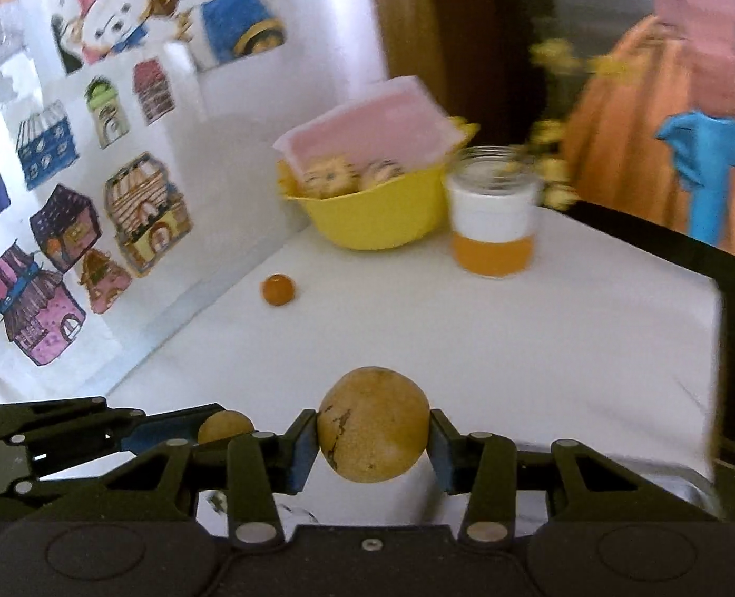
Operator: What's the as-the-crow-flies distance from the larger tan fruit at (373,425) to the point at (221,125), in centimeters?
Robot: 36 centimeters.
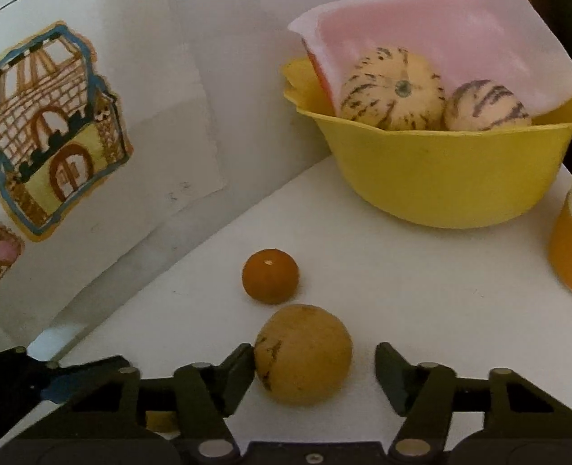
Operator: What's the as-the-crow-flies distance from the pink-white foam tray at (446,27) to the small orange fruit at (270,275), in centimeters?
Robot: 18 centimeters.
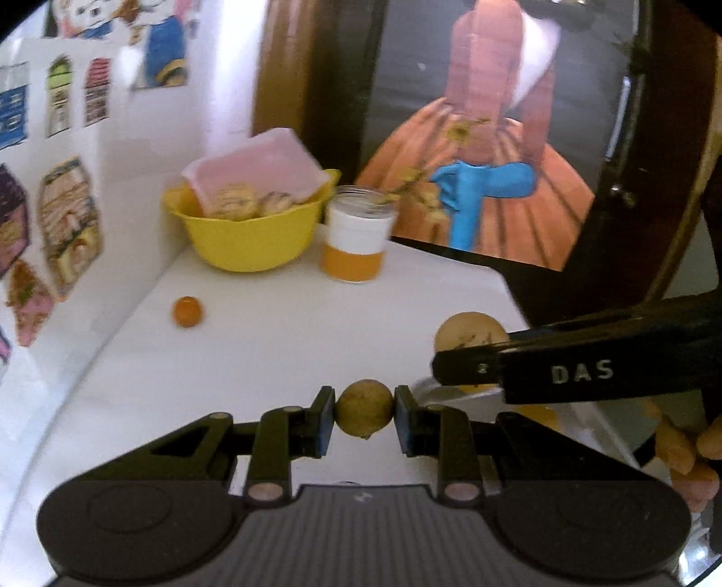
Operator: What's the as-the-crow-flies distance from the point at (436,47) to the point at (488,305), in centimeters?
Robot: 52 centimeters.
